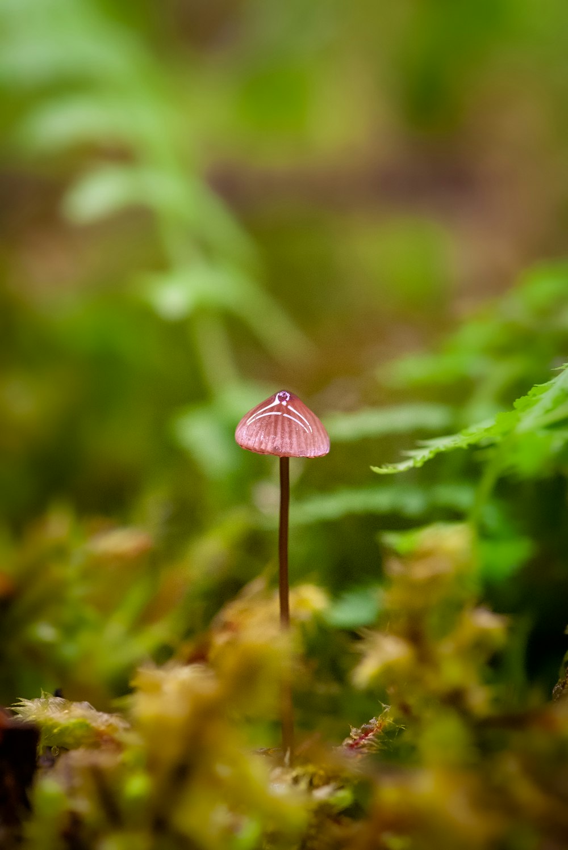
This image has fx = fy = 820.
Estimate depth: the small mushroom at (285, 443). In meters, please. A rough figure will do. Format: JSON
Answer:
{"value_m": 0.11}
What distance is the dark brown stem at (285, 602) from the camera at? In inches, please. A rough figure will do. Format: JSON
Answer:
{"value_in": 4}
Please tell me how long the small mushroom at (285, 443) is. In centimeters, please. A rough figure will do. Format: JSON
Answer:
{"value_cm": 5}
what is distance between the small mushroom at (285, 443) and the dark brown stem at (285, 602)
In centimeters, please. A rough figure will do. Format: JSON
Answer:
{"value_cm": 2}
